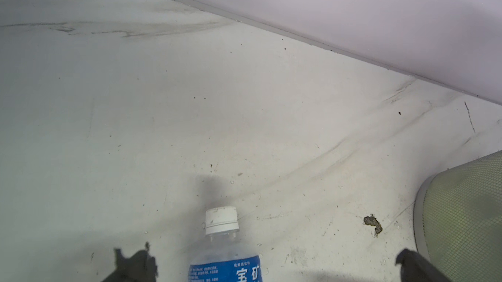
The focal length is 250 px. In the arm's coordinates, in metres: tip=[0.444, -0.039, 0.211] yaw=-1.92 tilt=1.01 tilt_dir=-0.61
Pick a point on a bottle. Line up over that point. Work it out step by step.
Bottle: at (225, 280)
Going straight down, the gripper lands at: (220, 266)
Gap right in the image: about 0.005 m
Gap up in the image: about -0.009 m
Image right, in the arm's axes = (cos(yaw), sin(yaw)) = (cos(-1.92), sin(-1.92)) = (-0.342, -0.940)
Image up, in the arm's axes = (-sin(yaw), cos(yaw)) = (0.940, -0.342)
Move = gap right * image right + gap up * image up = 0.005 * (-0.342, -0.940) + (-0.009) * (0.940, -0.342) = (-0.010, -0.002) m
Goal = tip + move = (0.444, -0.039) + (-0.010, -0.002) = (0.434, -0.041) m
Distance to move = sqrt((-0.010)^2 + (-0.002)^2) = 0.010 m
Lined up before the move (within 0.02 m)? 0.010 < 0.02, so yes
